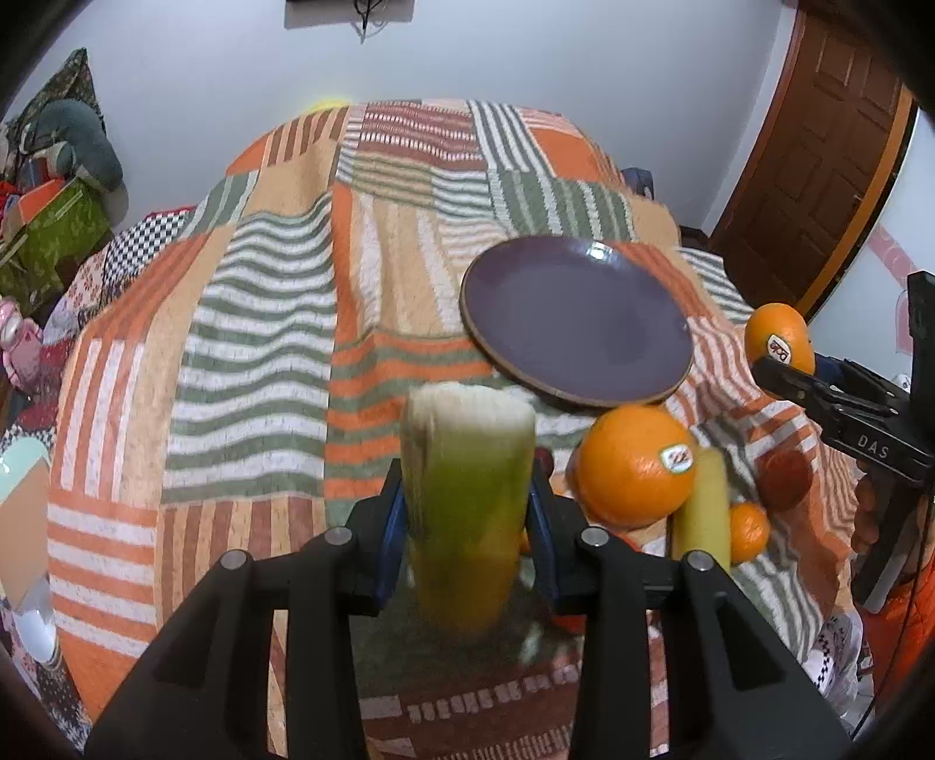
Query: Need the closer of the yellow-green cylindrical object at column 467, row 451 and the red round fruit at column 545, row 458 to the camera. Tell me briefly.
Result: The yellow-green cylindrical object is nearer.
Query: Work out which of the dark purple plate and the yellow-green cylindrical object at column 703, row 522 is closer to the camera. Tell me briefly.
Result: I'd say the yellow-green cylindrical object.
